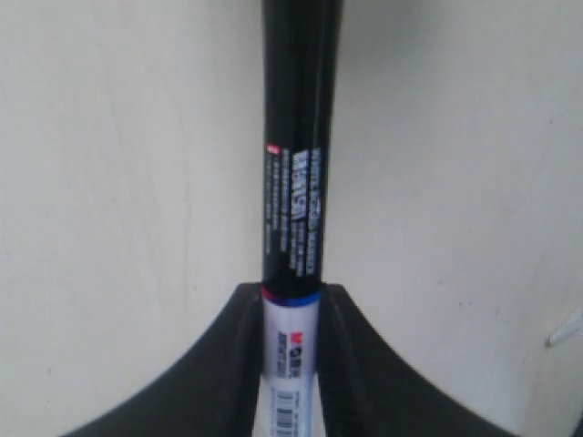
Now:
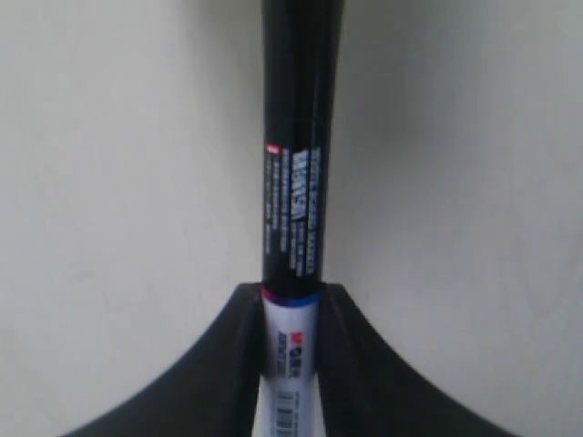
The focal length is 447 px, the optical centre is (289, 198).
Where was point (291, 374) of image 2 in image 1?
moved
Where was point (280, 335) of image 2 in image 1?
moved
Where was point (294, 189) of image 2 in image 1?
moved
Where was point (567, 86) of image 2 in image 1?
out of view
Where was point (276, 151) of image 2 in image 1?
moved
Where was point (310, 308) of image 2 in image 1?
moved
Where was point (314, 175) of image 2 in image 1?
moved
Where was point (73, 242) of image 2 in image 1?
out of view
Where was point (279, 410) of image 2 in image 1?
moved
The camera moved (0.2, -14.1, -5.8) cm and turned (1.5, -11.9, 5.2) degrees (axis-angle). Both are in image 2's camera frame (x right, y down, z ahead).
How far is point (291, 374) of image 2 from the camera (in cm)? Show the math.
Same point in image 1: it moved, so can't triangulate
Estimated depth: about 10.2 cm
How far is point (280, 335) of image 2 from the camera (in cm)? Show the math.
Same point in image 1: it moved, so can't triangulate
Estimated depth: about 9.8 cm
